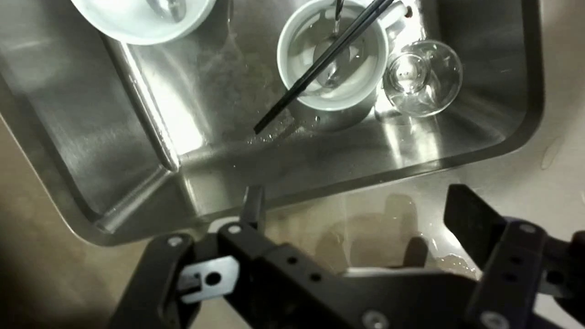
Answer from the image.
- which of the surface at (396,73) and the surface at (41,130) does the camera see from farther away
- the surface at (396,73)
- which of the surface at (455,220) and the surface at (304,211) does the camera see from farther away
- the surface at (304,211)
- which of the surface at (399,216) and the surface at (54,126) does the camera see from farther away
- the surface at (54,126)
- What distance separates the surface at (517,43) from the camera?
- 24.4 cm
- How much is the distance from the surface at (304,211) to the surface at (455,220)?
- 13.9 cm
